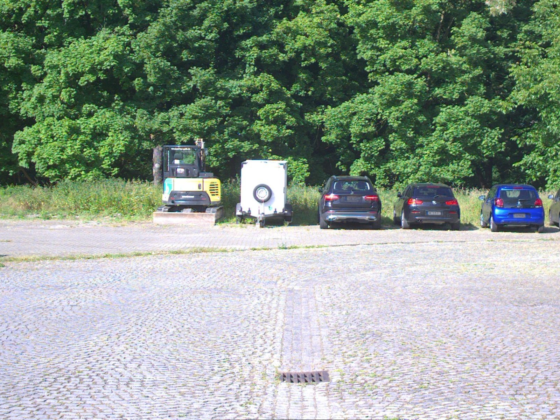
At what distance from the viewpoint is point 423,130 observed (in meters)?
53.0

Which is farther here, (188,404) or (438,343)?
(438,343)

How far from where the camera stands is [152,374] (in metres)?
9.92

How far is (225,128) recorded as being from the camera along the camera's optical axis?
161ft

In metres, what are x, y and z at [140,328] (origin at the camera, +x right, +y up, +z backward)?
(-1.50, -1.27, -12.91)

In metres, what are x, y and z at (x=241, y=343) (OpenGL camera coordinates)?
(-0.39, -1.34, -12.09)

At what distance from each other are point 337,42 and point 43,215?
49.2ft

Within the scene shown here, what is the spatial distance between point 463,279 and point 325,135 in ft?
126

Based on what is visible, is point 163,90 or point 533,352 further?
point 163,90

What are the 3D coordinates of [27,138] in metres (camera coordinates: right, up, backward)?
(-10.23, 2.88, -48.67)

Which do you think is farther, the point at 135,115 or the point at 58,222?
the point at 135,115

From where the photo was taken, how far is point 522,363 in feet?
34.5

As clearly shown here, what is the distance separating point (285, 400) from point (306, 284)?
988 centimetres

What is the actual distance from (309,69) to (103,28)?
8.93m

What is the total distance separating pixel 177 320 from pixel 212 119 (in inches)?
1358

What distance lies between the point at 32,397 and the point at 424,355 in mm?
4017

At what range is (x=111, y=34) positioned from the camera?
1959 inches

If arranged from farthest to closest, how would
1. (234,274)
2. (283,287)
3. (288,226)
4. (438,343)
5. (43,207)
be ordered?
(43,207) > (288,226) > (234,274) > (283,287) > (438,343)

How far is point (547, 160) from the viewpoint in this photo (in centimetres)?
4840

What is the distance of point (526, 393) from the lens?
907 centimetres

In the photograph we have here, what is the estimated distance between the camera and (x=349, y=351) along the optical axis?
38.4 feet

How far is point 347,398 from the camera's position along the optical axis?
9.24 m

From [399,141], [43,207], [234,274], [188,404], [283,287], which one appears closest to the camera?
[188,404]
